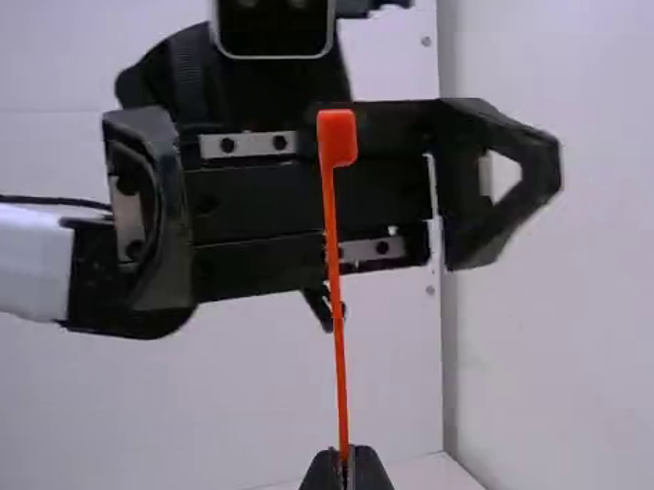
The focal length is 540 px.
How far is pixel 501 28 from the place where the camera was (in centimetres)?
79.2

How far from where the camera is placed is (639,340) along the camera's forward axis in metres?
0.571

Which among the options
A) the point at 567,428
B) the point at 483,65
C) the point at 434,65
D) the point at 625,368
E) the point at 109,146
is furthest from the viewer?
the point at 434,65

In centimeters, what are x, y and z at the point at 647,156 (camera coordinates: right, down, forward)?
(33.7, -9.4, 55.9)

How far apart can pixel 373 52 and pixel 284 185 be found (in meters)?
0.729

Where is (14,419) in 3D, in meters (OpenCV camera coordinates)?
(-0.453, 0.253, 0.778)

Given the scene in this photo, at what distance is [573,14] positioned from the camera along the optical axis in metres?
0.656

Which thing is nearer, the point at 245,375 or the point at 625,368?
the point at 625,368

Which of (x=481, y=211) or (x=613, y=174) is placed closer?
(x=481, y=211)

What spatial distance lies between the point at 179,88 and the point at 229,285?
0.104 m

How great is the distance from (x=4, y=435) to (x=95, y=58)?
0.555 metres

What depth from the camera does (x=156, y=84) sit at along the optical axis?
0.263 meters

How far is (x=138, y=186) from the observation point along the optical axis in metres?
0.178

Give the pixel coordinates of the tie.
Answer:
(336, 302)

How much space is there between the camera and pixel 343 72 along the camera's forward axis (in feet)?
0.732

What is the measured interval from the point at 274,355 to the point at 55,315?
2.031ft

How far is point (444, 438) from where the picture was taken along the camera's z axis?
96.7cm

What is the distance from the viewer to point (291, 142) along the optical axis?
21.3 cm
